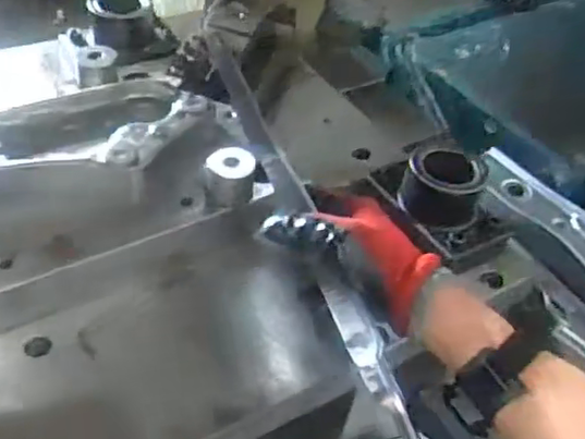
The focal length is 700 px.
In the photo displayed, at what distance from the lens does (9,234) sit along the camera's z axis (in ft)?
1.733

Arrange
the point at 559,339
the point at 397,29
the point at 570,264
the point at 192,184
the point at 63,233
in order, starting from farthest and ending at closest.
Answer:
the point at 397,29 > the point at 570,264 > the point at 559,339 > the point at 192,184 > the point at 63,233

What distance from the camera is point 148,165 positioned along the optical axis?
60.6cm

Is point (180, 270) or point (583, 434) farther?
point (180, 270)

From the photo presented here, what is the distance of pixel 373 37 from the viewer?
2343 millimetres

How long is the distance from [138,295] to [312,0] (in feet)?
2.519

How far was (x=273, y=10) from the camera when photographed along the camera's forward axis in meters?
1.196

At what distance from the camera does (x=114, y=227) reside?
0.583 metres

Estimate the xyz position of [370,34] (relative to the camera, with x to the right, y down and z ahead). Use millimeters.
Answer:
(258, -613, 2346)

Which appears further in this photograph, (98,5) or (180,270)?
(98,5)

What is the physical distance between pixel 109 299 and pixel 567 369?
0.358m

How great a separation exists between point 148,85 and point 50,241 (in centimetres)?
19.1

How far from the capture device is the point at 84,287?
56.9cm

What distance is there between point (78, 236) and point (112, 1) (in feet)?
1.129

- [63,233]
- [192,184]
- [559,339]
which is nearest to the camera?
[63,233]

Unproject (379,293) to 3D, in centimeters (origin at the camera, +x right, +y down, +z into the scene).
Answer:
(6.0, 5.1, 48.1)

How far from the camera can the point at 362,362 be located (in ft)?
1.476

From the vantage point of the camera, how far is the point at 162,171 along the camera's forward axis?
24.28 inches

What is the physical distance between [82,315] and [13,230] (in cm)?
9.1

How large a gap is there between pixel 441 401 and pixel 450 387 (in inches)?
0.52

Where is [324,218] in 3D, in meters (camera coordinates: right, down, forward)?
(0.023, -0.001, 0.512)

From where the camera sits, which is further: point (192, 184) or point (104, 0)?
point (104, 0)

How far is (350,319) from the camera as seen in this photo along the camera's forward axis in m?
0.473
